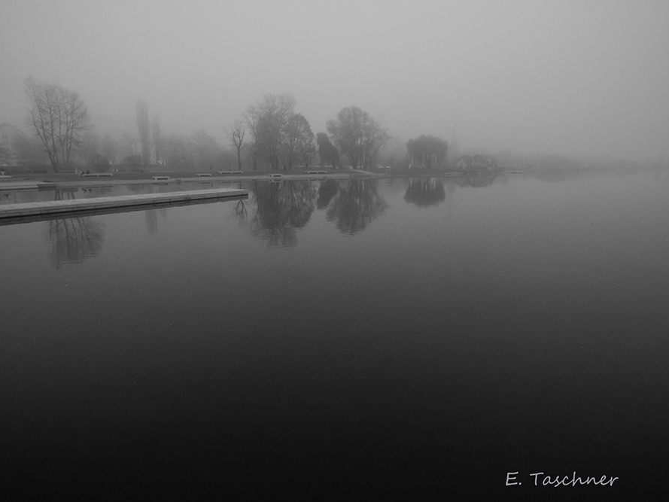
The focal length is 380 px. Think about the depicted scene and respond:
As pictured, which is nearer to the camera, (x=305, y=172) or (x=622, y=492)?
(x=622, y=492)

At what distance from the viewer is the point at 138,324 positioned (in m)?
6.64

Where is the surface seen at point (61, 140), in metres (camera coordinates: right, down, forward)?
(-36.85, -14.94, 50.70)

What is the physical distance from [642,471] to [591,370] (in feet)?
5.90

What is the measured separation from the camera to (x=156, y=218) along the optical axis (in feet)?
57.6

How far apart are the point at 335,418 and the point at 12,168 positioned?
2311 inches

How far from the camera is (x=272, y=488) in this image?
3.45m

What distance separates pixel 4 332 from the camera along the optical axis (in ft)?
20.6

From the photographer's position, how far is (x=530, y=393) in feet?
15.8

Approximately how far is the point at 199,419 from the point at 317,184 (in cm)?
4160

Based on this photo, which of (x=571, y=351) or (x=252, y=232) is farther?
(x=252, y=232)

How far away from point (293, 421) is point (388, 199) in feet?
78.9

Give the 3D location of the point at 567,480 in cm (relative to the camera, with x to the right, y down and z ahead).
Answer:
(226, 223, 367)

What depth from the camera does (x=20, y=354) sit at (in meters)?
5.57

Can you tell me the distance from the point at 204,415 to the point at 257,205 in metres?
19.7

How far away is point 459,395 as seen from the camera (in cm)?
473

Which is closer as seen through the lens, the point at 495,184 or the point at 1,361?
the point at 1,361

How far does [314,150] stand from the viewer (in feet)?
225

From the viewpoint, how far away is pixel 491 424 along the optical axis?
4.26 metres

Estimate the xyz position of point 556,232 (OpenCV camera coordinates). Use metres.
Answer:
(9.06, -0.77, 15.40)

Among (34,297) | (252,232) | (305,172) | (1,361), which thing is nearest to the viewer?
(1,361)

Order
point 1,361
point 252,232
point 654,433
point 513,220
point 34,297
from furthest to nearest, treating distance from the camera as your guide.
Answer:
point 513,220, point 252,232, point 34,297, point 1,361, point 654,433

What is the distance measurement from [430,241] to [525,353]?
25.8ft
